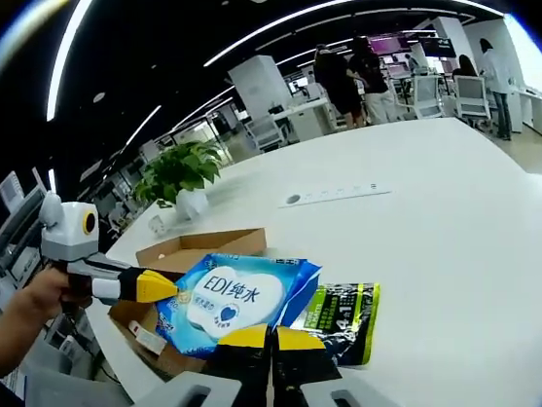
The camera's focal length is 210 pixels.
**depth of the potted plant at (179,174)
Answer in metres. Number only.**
0.697

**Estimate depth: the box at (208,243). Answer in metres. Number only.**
0.488

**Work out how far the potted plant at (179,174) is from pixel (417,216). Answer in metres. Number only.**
0.727

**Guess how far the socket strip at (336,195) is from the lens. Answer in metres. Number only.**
0.479

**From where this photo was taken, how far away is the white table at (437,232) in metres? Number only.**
0.254

